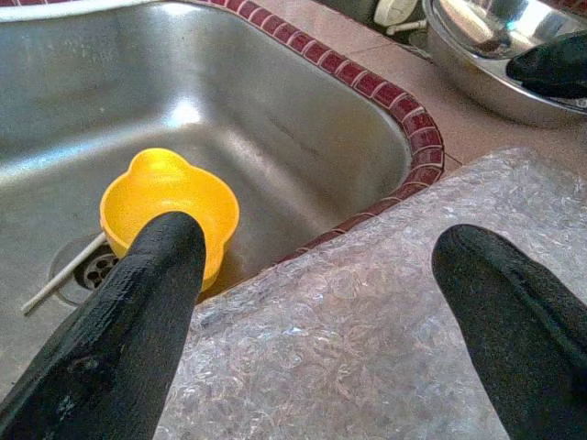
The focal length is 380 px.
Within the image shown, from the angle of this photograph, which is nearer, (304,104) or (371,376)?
(371,376)

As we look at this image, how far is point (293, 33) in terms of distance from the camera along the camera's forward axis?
1.032 ft

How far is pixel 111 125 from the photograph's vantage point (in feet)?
1.260

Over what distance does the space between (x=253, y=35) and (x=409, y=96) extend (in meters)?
0.164

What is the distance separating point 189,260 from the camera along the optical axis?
92 millimetres

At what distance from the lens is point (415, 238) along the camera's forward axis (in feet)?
0.506

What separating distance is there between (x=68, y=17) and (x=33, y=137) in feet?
0.379

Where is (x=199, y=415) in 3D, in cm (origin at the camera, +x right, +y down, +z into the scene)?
(-2.7, 5.5, 10.2)

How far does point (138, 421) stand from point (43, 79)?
0.360m

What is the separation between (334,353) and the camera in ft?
0.393

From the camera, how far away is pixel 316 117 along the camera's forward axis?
0.319 meters

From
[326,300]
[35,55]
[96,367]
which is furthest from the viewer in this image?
[35,55]

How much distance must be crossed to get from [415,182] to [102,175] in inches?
12.33

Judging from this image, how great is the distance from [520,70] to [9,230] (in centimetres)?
41.4

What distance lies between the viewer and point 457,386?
4.65 inches

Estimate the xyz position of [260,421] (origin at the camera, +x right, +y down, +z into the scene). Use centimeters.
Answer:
(-1.0, 5.7, 10.4)

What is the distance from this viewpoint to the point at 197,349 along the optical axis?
11.0 cm

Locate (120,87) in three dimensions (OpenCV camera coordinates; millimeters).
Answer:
(-178, -134, 368)

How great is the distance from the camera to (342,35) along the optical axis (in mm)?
323

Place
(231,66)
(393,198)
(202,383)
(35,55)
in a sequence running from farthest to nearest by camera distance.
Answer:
1. (231,66)
2. (35,55)
3. (393,198)
4. (202,383)

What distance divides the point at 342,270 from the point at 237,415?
0.061 metres

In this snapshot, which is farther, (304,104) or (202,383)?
(304,104)
